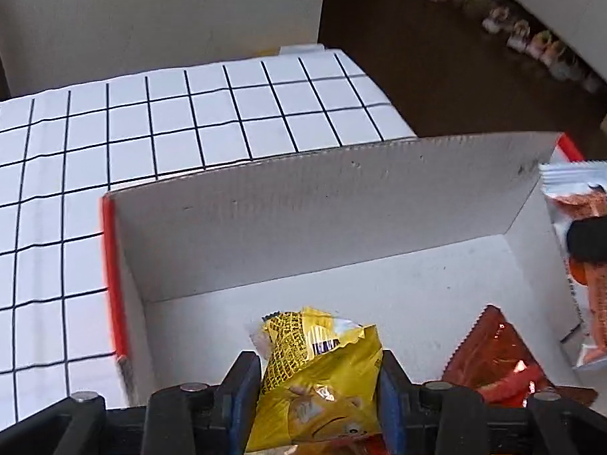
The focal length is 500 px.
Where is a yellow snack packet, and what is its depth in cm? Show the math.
Position in the image: (319, 382)
Endpoints: (313, 441), (316, 309)
Span in pixels = √((316 - 313)² + (441 - 309)²) = 132 px
Actual span ≈ 3.9 cm
Depth = focal length × actual span / span in pixels = 500 × 3.9 / 132 = 14.8 cm
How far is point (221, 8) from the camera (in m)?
1.114
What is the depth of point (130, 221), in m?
0.244
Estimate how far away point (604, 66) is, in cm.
166.6
